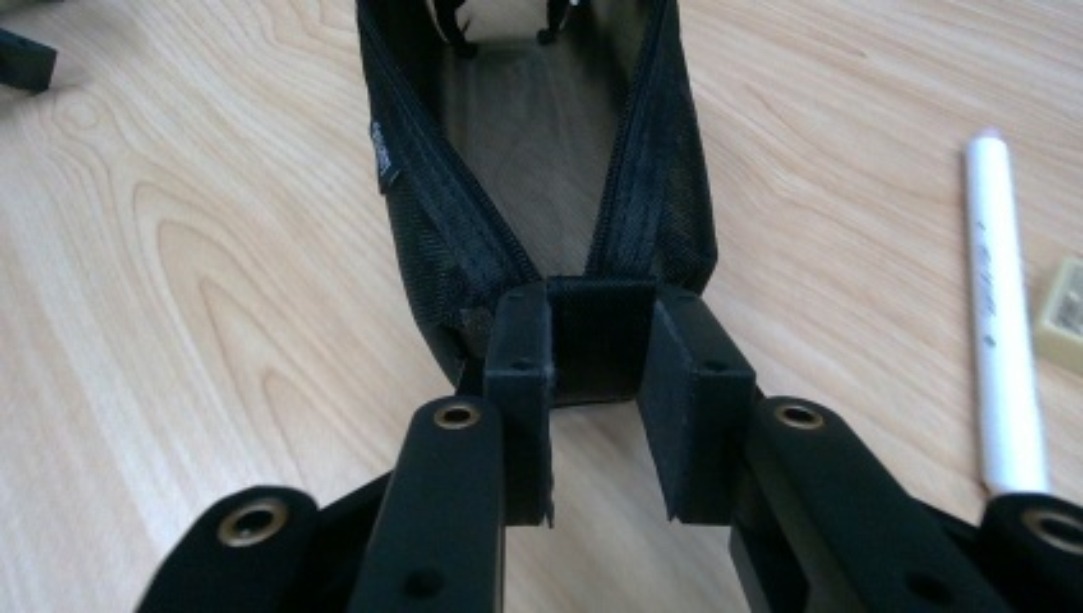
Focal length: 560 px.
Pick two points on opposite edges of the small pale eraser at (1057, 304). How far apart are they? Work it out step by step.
True size ~ 2.9 cm
Endpoints: (1057, 272), (1057, 363)
Size in pixels = 363 - 272 = 91 px
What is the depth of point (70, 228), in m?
0.214
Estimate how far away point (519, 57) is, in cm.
25.8
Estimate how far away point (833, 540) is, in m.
0.052
